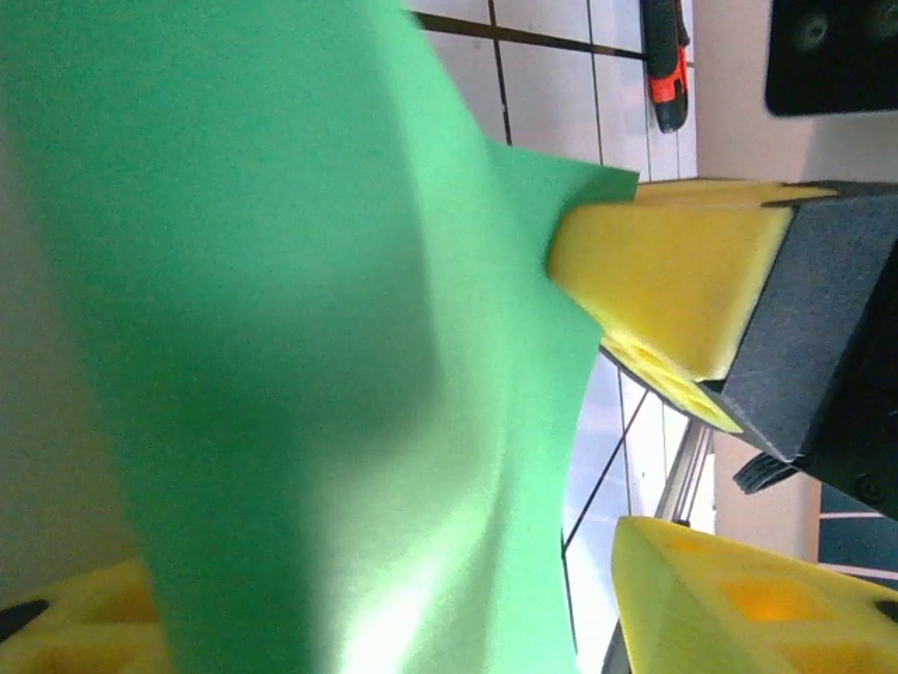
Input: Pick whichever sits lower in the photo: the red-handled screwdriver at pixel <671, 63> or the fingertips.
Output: the fingertips
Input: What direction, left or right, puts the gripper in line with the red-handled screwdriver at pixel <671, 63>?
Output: right
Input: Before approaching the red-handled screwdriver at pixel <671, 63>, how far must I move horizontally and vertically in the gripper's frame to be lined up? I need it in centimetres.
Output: 13.2 centimetres to the right, then 7.4 centimetres up
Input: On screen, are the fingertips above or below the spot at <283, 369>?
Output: below
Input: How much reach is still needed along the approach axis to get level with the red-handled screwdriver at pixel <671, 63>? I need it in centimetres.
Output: approx. 30.1 centimetres
